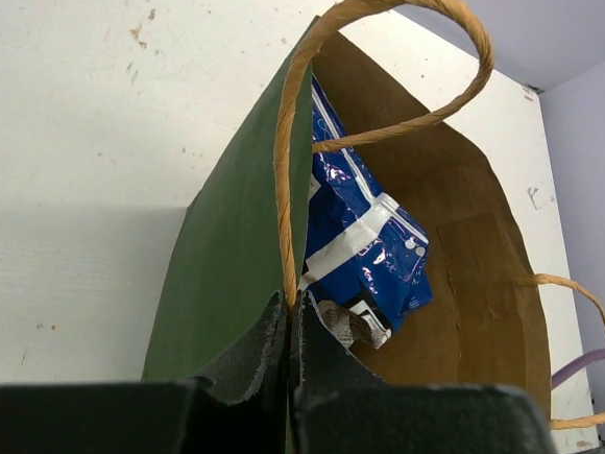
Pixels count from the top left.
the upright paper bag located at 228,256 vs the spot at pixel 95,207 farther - the spot at pixel 95,207
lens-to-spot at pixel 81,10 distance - 0.40 m
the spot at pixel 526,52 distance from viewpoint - 0.80 m
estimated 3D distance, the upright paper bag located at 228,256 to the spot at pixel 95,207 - 0.24 m
